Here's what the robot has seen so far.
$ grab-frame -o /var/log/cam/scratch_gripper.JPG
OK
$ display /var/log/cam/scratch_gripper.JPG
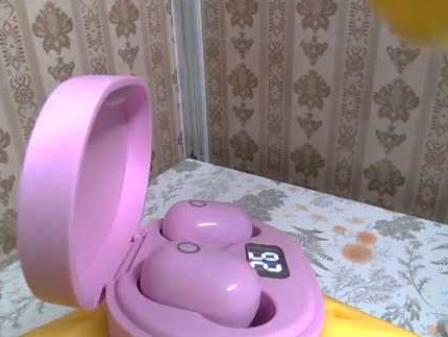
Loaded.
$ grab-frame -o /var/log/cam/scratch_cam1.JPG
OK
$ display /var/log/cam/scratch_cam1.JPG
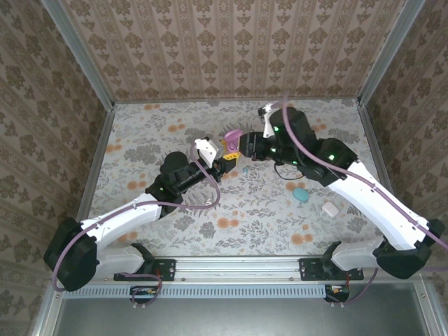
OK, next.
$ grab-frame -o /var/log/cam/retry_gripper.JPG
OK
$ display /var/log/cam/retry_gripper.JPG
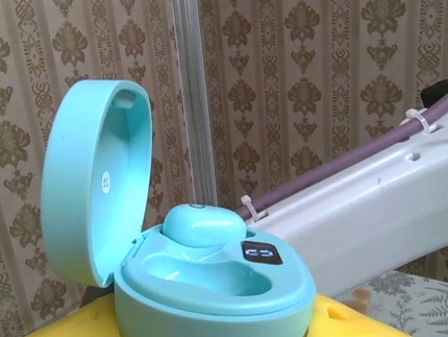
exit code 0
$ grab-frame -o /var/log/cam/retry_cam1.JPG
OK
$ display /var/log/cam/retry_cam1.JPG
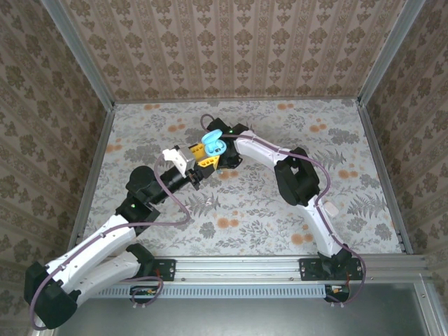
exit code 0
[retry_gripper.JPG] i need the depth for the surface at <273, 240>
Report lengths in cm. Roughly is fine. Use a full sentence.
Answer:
From where the picture was taken, the surface at <273, 240> is about 10 cm away.
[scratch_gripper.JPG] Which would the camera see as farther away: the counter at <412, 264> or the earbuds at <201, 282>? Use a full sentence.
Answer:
Of the pair the counter at <412, 264> and the earbuds at <201, 282>, the one farther out is the counter.
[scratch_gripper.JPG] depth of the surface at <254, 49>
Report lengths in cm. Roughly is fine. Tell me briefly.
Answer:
The surface at <254, 49> sits 75 cm from the camera.
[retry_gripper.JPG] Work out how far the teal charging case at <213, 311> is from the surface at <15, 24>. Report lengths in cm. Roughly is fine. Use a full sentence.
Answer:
From the teal charging case at <213, 311> to the surface at <15, 24> it is 66 cm.
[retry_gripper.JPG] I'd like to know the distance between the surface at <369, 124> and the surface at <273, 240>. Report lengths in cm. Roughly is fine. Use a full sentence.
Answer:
The Euclidean distance from the surface at <369, 124> to the surface at <273, 240> measures 69 cm.
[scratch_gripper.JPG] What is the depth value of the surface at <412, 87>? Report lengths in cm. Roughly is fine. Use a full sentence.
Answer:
Measured from the camera, the surface at <412, 87> is 63 cm away.
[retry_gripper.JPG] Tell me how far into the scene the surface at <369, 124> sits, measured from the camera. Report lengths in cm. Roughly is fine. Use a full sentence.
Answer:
In camera coordinates, the surface at <369, 124> has a depth of 73 cm.
